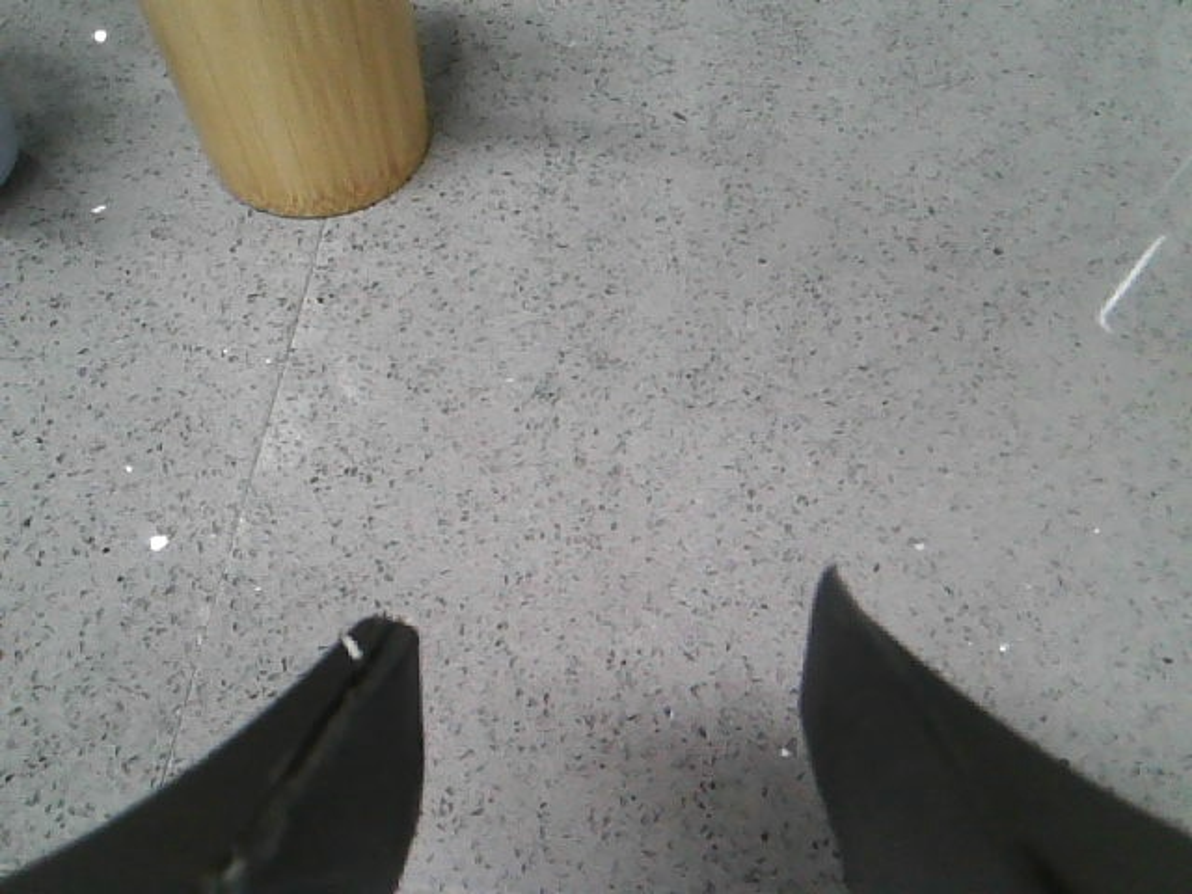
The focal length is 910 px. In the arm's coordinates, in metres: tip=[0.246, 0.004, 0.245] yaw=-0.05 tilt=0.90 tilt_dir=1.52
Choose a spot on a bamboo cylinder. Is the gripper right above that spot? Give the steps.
Bamboo cylinder: pixel (300, 92)
Spot straight below the gripper: (612, 829)
Error right in the picture ≈ -0.090 m
Error up in the picture ≈ 0.198 m
Picture right, in the arm's axes = (cos(yaw), sin(yaw)) = (cos(-0.05), sin(-0.05)) = (0.999, -0.050)
Picture up, in the arm's axes = (-sin(yaw), cos(yaw)) = (0.050, 0.999)
Move = error right · picture right + error up · picture up = -0.090 · (0.999, -0.050) + 0.198 · (0.050, 0.999) = (-0.080, 0.202) m
Target = tip + move = (0.246, 0.004) + (-0.080, 0.202) = (0.166, 0.206) m
Distance to move = √((-0.080)² + 0.202²) = 0.217 m
Lined up (within 0.02 m)? 0.217 ≥ 0.02, so no
